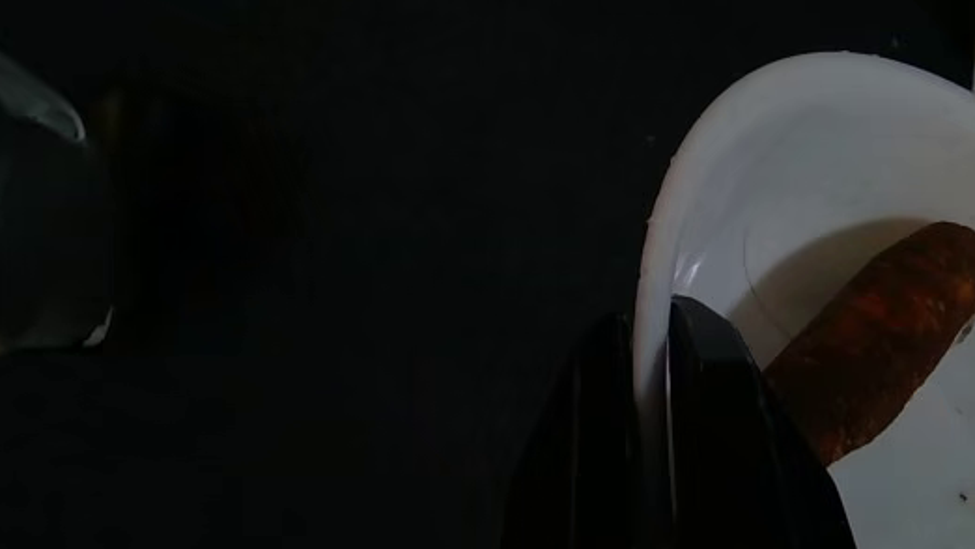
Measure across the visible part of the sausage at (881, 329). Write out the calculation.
Real size ≈ 2.2 cm
Endpoints: (841, 290), (929, 375)
Size in the image = √((929 - 841)² + (375 - 290)²) = 122 px
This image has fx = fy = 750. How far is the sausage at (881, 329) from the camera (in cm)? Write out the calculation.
Depth = focal length × real size / size in the image = 750 × 2.2 / 122 = 13.5 cm
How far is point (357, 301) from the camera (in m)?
0.57
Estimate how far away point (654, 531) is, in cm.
7.5
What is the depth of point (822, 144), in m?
0.15
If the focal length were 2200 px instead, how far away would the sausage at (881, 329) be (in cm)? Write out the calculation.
Depth = focal length × real size / size in the image = 2200 × 2.2 / 122 = 39.7 cm
